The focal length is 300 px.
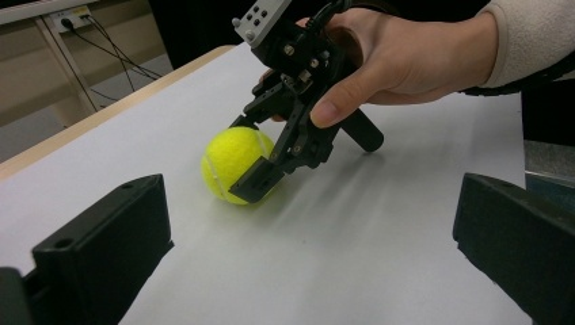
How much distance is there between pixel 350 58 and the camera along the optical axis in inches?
9.55

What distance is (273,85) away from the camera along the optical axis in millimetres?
280

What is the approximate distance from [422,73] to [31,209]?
1.250 feet

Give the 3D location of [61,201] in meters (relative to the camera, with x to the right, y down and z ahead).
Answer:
(-0.232, 0.039, 0.300)

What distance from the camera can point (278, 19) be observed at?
0.195 meters

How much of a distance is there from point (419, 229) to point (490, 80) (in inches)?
5.14

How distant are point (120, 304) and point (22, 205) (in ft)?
1.092

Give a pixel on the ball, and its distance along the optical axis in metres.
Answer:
(231, 159), 0.233 metres

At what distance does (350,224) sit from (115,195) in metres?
0.197

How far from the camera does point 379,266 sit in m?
0.210

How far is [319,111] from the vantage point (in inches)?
7.50

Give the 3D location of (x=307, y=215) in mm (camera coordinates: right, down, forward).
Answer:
(17, 46, 253)

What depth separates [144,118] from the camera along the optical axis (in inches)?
16.90

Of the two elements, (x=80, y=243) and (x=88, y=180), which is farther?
(x=88, y=180)

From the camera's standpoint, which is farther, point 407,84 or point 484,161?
point 484,161

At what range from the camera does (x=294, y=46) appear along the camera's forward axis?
0.197 m

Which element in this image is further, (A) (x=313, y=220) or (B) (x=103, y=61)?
(B) (x=103, y=61)

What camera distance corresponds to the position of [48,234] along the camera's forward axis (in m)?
0.264
